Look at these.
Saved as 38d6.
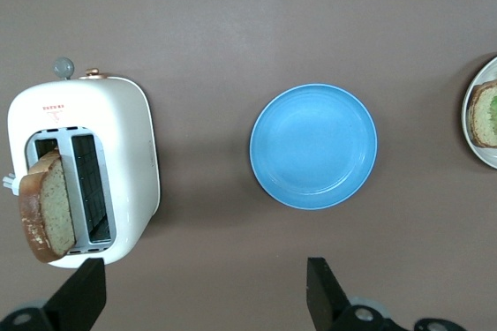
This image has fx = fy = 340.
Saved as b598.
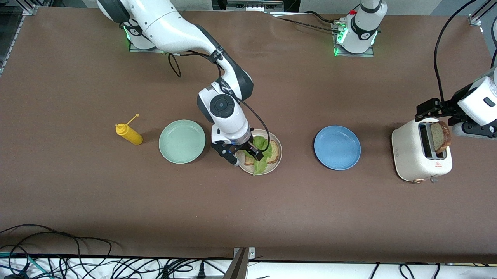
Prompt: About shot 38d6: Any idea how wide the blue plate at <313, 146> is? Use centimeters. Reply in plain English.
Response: That'd be about 19.9 cm.

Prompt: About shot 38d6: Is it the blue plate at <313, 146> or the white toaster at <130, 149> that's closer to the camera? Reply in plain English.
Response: The white toaster is closer to the camera.

